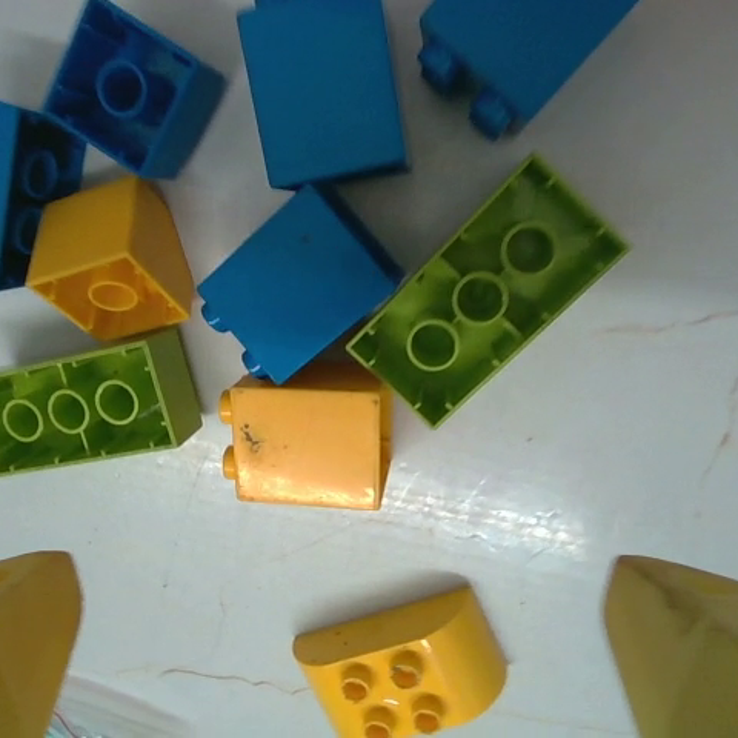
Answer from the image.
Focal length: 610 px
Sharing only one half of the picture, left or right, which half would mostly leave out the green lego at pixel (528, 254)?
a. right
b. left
b
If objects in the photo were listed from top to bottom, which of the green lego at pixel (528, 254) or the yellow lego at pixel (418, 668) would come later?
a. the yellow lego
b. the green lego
a
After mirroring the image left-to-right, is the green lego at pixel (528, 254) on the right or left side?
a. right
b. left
b
